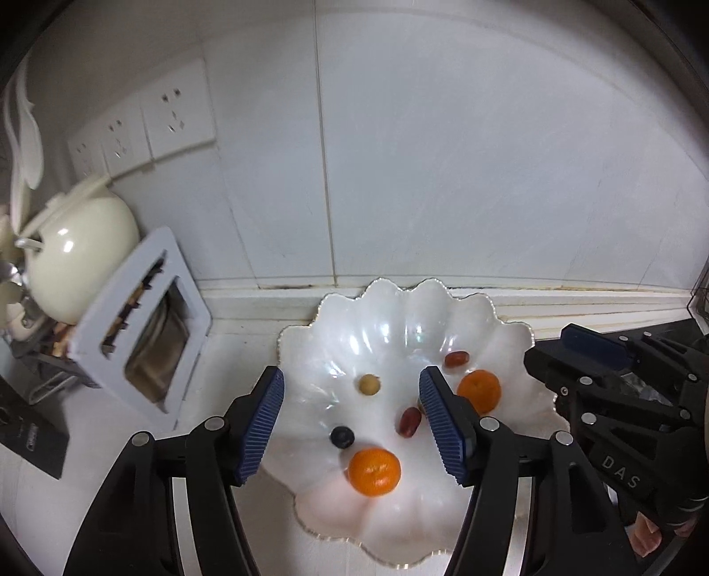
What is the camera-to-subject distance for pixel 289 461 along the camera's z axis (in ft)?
0.616

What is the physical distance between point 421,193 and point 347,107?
114 millimetres

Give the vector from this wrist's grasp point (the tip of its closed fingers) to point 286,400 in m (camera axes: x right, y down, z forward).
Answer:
(-0.058, 0.054, 0.098)

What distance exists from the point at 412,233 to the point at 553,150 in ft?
0.641

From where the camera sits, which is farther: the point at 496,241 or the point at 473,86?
the point at 496,241

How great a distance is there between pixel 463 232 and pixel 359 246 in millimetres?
121

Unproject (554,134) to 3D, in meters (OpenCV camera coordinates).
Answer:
(0.213, -0.174, 0.186)

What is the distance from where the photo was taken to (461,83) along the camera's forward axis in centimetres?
17.1

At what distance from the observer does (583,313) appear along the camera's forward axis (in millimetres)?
341

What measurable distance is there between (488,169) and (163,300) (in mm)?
387

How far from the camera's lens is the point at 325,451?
0.737 ft

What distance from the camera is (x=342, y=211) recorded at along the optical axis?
0.274m

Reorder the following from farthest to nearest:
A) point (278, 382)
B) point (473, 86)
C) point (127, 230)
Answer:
1. point (127, 230)
2. point (473, 86)
3. point (278, 382)

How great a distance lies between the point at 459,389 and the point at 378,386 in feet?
0.273

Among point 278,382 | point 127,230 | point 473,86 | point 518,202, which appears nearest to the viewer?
point 278,382

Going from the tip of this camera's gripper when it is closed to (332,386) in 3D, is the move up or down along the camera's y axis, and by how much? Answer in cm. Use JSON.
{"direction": "down", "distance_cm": 5.3}

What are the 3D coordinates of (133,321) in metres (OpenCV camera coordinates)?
(-0.208, 0.019, 0.199)

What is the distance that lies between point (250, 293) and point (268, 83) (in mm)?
257

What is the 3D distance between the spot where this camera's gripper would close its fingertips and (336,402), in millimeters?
151

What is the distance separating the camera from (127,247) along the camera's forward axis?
0.208 m

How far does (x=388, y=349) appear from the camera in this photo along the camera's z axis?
1.001 ft

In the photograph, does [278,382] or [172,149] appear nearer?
[278,382]

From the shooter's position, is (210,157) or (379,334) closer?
(210,157)

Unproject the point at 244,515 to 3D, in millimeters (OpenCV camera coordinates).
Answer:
(-101, 204, 185)

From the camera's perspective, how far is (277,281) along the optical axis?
0.343 m

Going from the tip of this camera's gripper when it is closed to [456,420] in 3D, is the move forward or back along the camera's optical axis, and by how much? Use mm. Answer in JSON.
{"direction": "back", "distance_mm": 50}

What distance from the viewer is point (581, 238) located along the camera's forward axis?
267 mm
